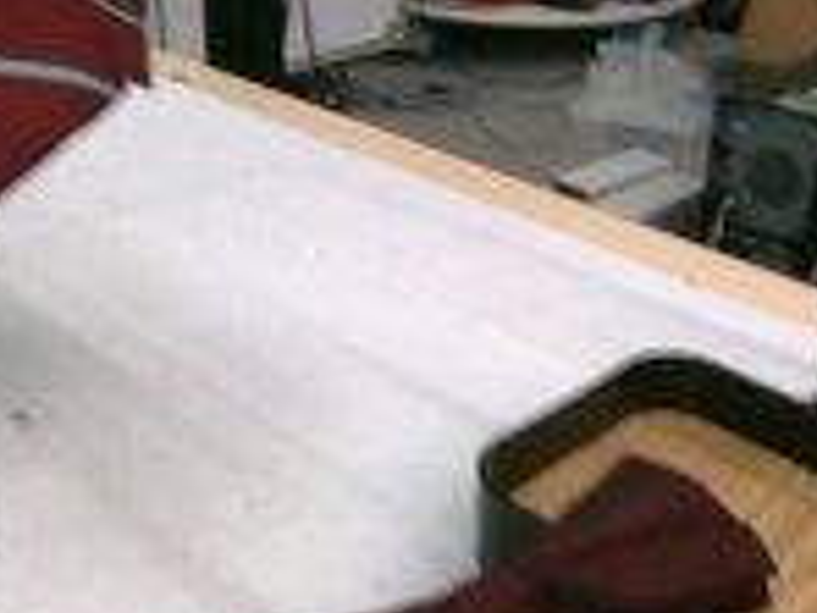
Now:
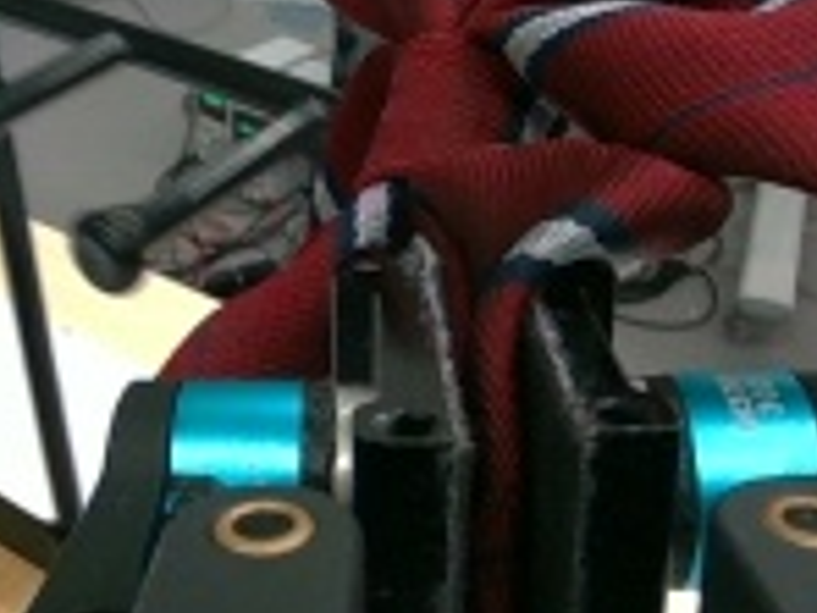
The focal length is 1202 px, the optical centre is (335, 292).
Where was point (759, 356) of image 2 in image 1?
out of view
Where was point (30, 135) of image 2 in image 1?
hidden
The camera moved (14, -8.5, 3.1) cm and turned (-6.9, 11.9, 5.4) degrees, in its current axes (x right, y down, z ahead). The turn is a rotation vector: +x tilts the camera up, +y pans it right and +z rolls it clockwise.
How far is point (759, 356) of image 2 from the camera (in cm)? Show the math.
Match in image 1: out of view, so can't triangulate
Estimated depth ≈ 150.1 cm
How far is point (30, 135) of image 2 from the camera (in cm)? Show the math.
Match in image 1: hidden, so can't triangulate
Estimated depth ≈ 204.1 cm
